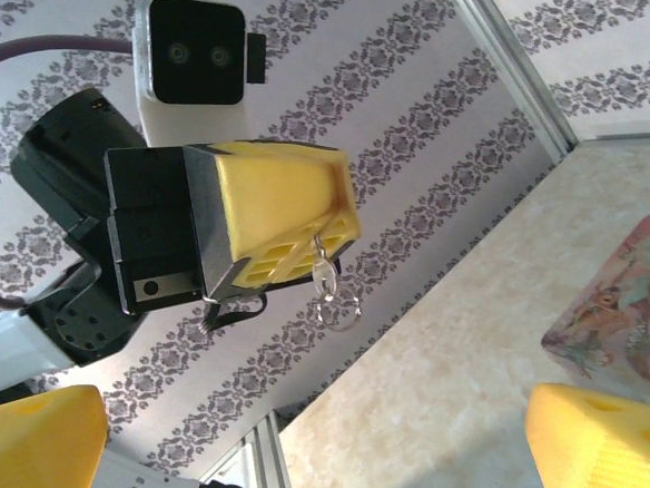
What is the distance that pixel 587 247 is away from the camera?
0.57 m

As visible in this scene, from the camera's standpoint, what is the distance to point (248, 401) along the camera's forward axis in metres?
0.78

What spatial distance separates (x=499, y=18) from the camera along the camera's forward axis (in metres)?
0.73

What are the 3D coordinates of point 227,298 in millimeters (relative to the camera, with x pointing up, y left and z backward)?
(-21, 38, -172)

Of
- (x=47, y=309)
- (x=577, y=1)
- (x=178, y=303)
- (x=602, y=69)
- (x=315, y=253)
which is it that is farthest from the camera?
(x=602, y=69)

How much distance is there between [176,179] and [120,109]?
550mm

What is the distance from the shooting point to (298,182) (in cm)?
13.1

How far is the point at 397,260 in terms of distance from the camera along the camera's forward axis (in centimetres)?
80.2

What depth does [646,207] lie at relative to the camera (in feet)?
1.81

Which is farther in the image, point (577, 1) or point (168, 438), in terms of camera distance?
point (168, 438)

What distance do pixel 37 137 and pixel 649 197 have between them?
65.7 centimetres

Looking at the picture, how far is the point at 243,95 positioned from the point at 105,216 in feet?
0.35

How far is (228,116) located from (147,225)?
62 millimetres

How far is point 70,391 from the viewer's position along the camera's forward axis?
8.4cm

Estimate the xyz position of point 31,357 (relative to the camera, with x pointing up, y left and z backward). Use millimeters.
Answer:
(-79, 206, -300)

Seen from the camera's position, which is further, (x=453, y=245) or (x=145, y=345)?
(x=453, y=245)

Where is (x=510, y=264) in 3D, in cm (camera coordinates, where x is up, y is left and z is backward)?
(-3.0, -27.3, -64.9)

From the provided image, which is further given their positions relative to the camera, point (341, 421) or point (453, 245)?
point (453, 245)

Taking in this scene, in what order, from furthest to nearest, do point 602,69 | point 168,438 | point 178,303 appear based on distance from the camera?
point 168,438 → point 602,69 → point 178,303

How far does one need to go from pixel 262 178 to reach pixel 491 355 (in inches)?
19.47

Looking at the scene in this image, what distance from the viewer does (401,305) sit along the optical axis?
81.8 centimetres

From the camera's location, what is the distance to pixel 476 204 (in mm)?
819

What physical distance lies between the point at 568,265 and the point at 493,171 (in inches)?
11.68
